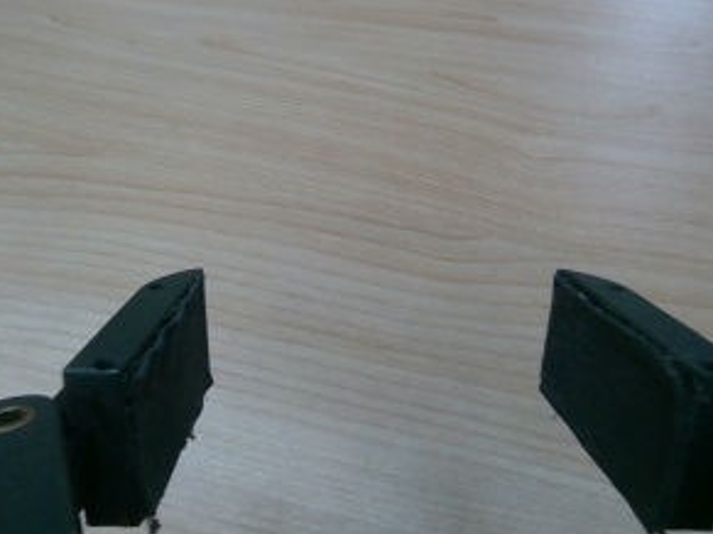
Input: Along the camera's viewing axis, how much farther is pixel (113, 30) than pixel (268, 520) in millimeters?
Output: 138mm
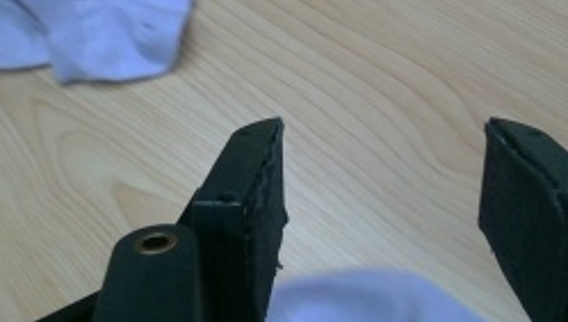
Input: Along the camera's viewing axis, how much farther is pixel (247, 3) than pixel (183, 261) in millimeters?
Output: 200mm
